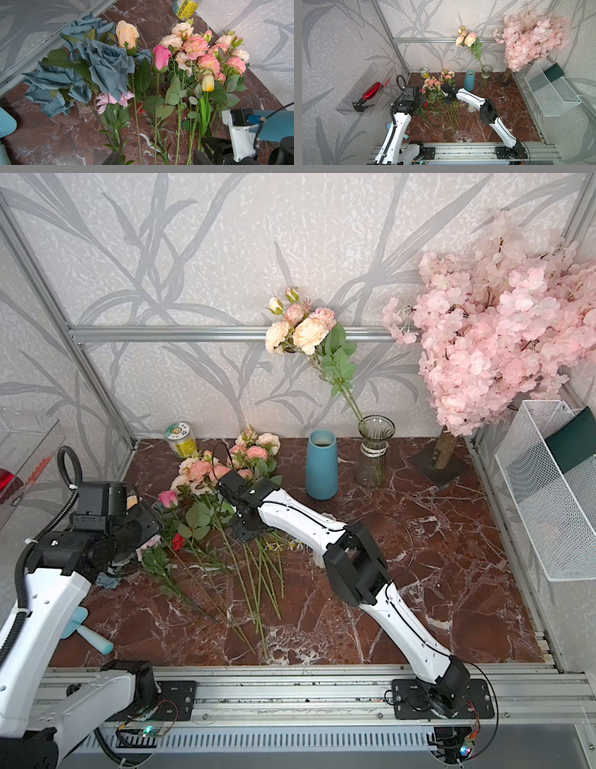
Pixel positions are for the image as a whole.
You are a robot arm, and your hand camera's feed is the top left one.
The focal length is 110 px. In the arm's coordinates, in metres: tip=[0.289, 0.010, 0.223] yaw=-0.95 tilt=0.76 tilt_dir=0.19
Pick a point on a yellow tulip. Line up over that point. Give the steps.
Yellow tulip: pixel (207, 83)
Spot straight below the gripper: (125, 131)
Offset right in the image ≈ 0.197 m
Offset up in the image ≈ 0.116 m
Image right, in the arm's axes = (cos(yaw), sin(yaw)) = (cos(-0.95), sin(-0.95)) = (0.582, -0.813)
Image up, in the arm's axes = (-sin(yaw), cos(yaw)) = (0.813, 0.582)
Move = offset right · image right + offset up · image up = 0.197 · (0.582, -0.813) + 0.116 · (0.813, 0.582) = (0.209, -0.093) m
Goal = tip + move = (0.289, 0.010) + (0.209, -0.093) = (0.498, -0.083) m
Distance to move = √(0.209² + (-0.093)²) = 0.229 m
Lined up to begin with (within 0.02 m)? 0.229 ≥ 0.02, so no
